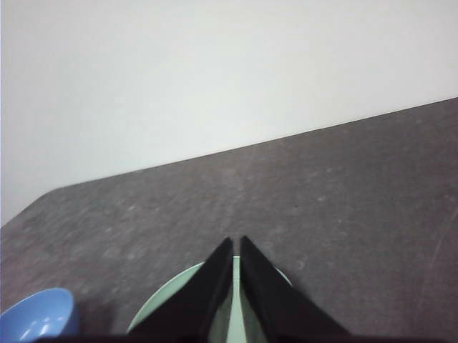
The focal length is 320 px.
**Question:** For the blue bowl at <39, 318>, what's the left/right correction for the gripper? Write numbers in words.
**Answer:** left: twenty-seven centimetres

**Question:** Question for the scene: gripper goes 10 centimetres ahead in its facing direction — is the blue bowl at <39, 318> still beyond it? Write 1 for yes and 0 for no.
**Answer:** 1

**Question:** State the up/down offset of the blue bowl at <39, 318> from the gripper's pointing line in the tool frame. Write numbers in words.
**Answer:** down: twenty-seven centimetres

